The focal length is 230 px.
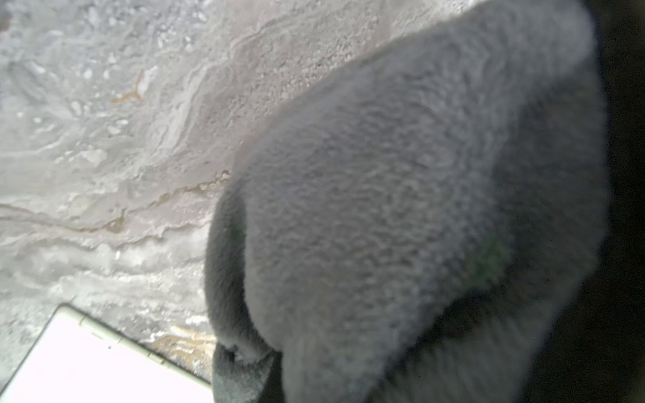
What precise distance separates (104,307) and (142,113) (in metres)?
0.104

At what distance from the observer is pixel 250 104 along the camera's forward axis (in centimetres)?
11.3

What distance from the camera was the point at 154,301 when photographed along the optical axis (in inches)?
5.09

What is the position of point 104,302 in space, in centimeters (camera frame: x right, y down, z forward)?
(-12.3, 5.3, 12.5)

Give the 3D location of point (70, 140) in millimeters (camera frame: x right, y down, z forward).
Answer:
(-119, -27, 104)

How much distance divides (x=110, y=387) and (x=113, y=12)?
0.632ft

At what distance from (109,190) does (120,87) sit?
0.047m

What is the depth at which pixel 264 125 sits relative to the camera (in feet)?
0.382

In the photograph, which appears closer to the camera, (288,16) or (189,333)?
(288,16)

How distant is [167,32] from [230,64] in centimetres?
2.9

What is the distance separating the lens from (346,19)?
11.1 cm

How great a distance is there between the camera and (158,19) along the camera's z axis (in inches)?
3.90

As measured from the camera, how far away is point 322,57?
113 millimetres

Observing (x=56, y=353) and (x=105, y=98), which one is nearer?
(x=105, y=98)

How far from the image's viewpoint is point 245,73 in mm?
110

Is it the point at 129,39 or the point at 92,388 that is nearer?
the point at 129,39

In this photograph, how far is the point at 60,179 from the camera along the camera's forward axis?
10.7 cm

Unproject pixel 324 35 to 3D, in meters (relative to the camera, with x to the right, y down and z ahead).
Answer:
(0.001, -0.075, 0.111)

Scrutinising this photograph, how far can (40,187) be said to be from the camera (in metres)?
0.106

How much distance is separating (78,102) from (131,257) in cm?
7.4
